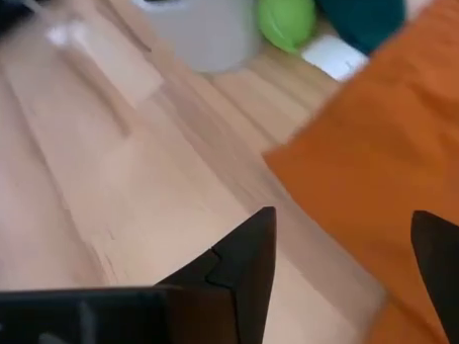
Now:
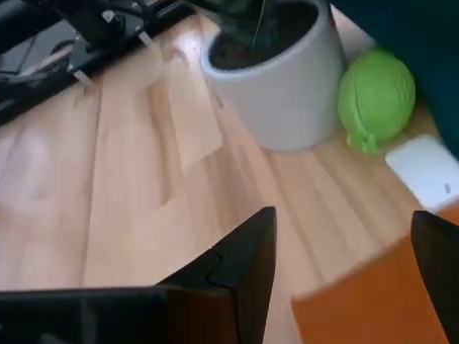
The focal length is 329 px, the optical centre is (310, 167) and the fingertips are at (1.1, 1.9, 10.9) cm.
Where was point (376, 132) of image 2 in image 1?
[292, 37]
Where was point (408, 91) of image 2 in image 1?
[309, 2]
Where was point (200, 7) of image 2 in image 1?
out of view
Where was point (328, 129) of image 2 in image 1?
[253, 43]
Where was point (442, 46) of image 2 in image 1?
out of view
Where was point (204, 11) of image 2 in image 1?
out of view
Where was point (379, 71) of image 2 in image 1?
out of view
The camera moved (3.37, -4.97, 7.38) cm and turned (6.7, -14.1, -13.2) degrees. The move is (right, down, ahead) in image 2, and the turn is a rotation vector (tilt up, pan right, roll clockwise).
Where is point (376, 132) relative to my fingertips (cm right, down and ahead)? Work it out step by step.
Match in image 1: (292, 37)
Lens distortion: small
Without the rotation = (292, 37) rotated by (-6.7, 14.1, 13.2) degrees = (398, 85)
Shift in y = 85 − 132 = -47 px
Pixels from centre = 85 − 167 = -82 px
Depth = (focal length × move down − pixels from centre × move ahead) ÷ shift = (329 × (-4.97) − (-82) × 7.38) ÷ (-47) = (-1635.13 − (-605.16)) ÷ (-47) = -1029.97 ÷ (-47) = 21.9 cm
Right of the camera = (x − centre x) × depth ÷ focal length = (376 − 310) × 21.9 ÷ 329 = 4.4 cm
Down from the camera = (y − centre y) × depth ÷ focal length = (132 − 167) × 21.9 ÷ 329 = -2.3 cm
Offset = (right, down, depth) − fingertips = (4.4, -2.3, 21.9) − (1.1, 1.9, 10.9) = (3.3, -4.2, 11.0) cm
Is that point where the fingertips would close? no
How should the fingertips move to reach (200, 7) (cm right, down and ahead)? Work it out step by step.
Match in image 1: out of view, so can't triangulate
Depth ≈ 18.8 cm
Right of the camera ≈ -6.4 cm
Down from the camera ≈ -9.3 cm
Offset = (right, down, depth) − fingertips = (-6.4, -9.3, 18.8) − (1.1, 1.9, 10.9) = (-7.5, -11.2, 7.9) cm
Is that point where the fingertips would close? no
